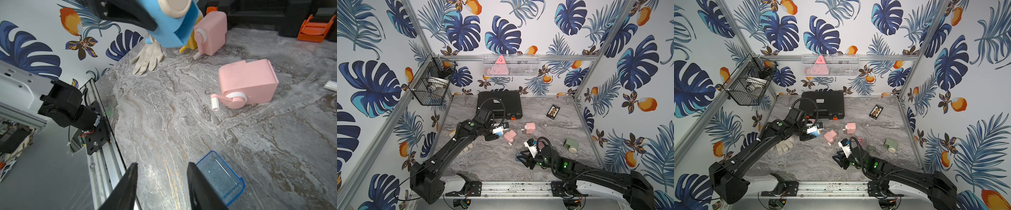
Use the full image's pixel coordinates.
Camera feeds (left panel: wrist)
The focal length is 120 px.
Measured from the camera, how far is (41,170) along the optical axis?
14.63 inches

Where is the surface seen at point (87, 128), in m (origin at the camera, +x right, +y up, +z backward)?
(-0.223, -0.071, -0.347)

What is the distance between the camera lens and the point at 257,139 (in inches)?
7.59

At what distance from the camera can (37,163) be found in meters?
0.399

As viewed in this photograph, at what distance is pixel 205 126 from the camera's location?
239 mm

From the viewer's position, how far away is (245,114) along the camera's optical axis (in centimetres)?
22.0

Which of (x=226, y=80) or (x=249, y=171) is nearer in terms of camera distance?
(x=249, y=171)

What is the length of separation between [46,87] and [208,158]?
37.0cm

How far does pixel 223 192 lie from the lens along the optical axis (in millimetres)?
177

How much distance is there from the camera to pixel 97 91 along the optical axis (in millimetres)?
501

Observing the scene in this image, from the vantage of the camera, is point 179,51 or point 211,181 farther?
point 179,51

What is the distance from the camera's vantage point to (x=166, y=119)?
0.287 metres

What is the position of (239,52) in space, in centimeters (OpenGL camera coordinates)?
(19.4, 12.0, -30.0)

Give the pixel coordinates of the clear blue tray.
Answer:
(220, 176)

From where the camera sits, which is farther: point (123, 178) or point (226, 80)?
point (226, 80)

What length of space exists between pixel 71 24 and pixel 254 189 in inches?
27.64

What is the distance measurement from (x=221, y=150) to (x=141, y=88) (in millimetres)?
284

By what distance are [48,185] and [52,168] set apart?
0.043m
